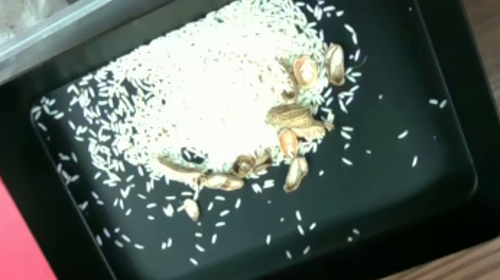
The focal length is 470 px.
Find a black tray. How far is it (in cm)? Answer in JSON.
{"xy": [425, 210], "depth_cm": 29.6}
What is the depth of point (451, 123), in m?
0.282
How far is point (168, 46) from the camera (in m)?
0.282
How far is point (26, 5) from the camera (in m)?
0.232
